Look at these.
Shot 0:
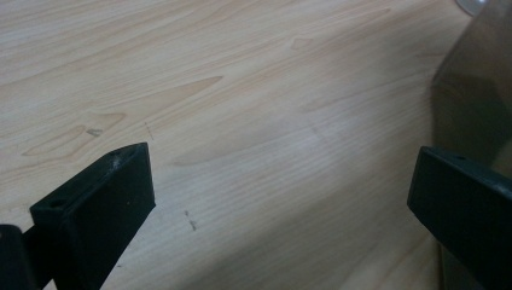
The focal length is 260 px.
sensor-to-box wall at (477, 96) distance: 19.4 centimeters
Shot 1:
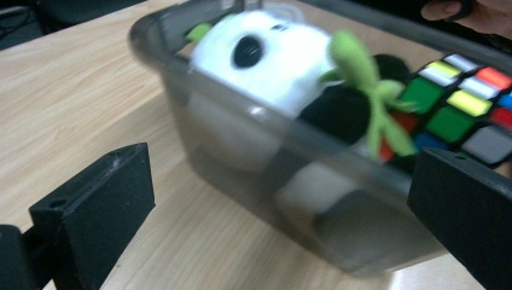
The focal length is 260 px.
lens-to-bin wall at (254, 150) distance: 16.2 centimeters
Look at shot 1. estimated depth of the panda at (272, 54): 16.2 centimeters
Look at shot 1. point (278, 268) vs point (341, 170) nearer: point (341, 170)
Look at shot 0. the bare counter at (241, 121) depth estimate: 17.5 centimeters
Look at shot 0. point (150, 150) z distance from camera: 16.1 centimeters
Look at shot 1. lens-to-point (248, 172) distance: 18.4 centimeters
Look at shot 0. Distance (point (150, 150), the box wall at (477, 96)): 23.7 centimeters
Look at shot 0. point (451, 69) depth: 20.7 centimeters
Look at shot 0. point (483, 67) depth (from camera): 20.9 centimeters
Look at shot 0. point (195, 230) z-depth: 14.0 centimeters
